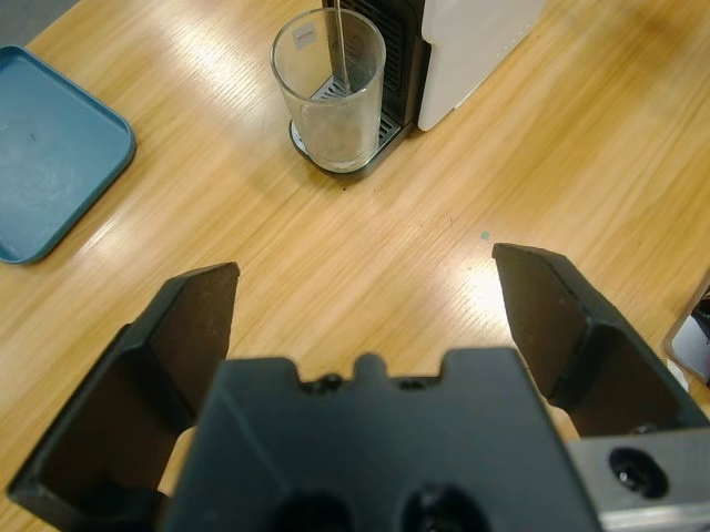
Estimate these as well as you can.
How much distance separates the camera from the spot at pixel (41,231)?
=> 30.1 centimeters
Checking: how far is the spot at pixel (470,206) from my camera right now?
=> 30.0 centimeters
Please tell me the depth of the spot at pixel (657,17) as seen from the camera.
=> 33.9 centimeters
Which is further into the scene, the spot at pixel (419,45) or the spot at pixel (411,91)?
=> the spot at pixel (411,91)
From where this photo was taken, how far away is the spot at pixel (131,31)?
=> 34.8 centimeters
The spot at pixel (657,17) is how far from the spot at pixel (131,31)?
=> 57.5 centimeters
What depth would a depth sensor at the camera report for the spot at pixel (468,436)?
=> 4.6 centimeters
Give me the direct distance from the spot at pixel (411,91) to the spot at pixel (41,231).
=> 35.4 centimeters
